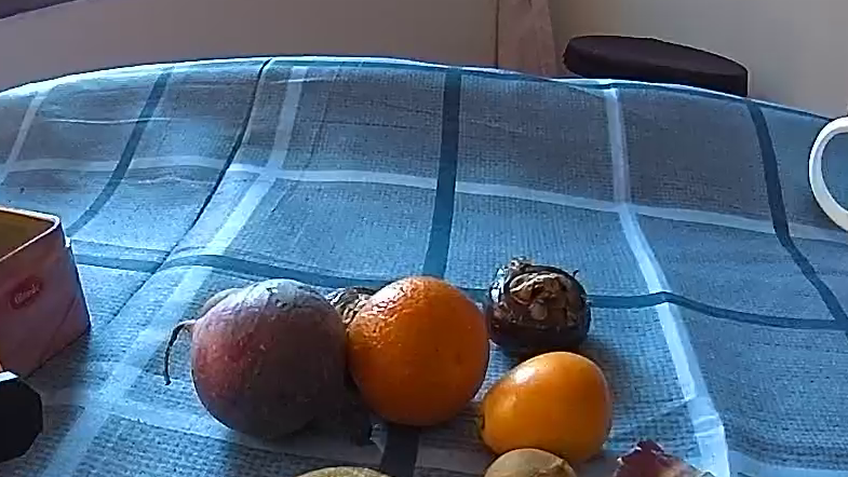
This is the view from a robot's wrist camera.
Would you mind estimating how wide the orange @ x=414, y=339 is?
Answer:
approximately 4 cm
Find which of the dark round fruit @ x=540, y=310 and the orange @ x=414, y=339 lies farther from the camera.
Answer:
the dark round fruit
